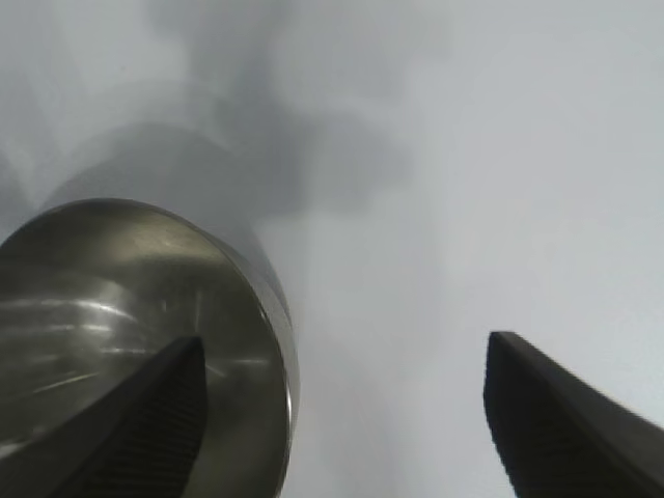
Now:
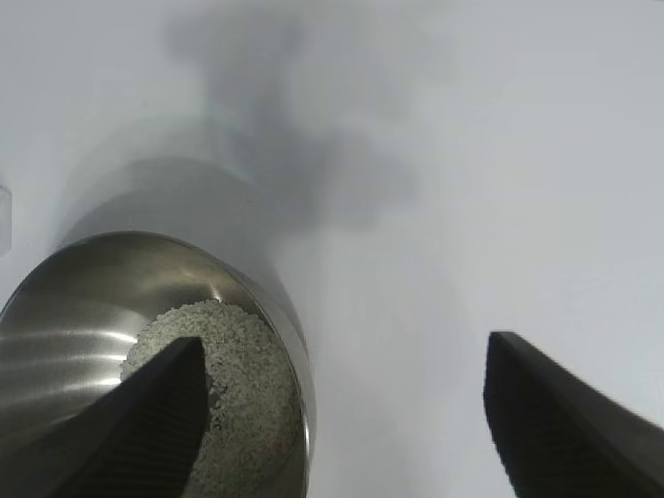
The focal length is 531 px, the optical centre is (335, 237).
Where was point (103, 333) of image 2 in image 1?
[81, 303]
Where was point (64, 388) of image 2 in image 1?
[43, 358]
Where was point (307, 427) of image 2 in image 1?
[290, 398]
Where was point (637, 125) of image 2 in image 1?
[622, 96]
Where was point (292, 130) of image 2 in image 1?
[275, 97]
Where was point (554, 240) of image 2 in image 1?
[537, 211]
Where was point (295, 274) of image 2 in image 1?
[278, 245]
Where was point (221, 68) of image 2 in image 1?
[202, 33]
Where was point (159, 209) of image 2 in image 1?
[138, 177]
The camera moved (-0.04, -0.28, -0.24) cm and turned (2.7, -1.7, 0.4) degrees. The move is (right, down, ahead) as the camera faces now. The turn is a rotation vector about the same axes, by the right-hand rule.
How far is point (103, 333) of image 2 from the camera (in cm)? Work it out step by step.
Match in image 1: (81, 303)
Lens distortion: small
With the camera's turn undone = (81, 303) rotated by (-2.7, 1.7, -0.4) degrees = (99, 329)
Disparity in x = 99 - 103 = -4 px, too small to triangulate
Depth by eye ≈ 33.1 cm
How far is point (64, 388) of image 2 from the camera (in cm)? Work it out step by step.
Match in image 1: (43, 358)
Lens distortion: small
With the camera's turn undone = (43, 358) rotated by (-2.7, 1.7, -0.4) degrees = (61, 384)
Disparity in y = 384 - 388 = -4 px, too small to triangulate
Depth by eye ≈ 31.7 cm
